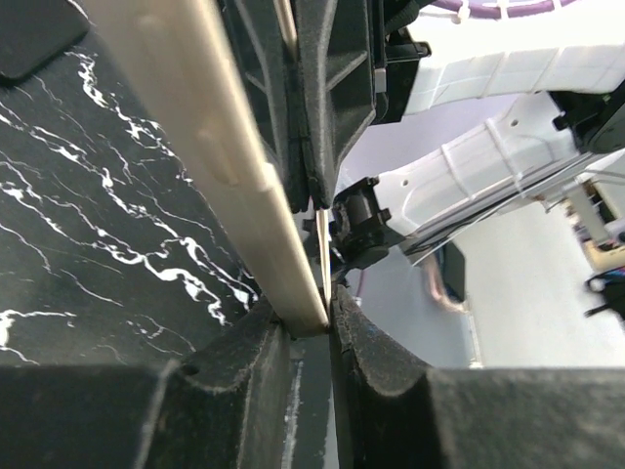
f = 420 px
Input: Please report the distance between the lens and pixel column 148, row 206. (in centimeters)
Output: 41.8 cm.
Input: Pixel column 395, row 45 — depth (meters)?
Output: 0.274 m.
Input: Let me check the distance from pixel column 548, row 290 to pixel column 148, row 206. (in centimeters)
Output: 252.8 cm.
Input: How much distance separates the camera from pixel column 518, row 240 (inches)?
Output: 108.2 in.
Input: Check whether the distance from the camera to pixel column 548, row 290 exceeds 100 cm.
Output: Yes.
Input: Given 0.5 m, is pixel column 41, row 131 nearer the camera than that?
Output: Yes.
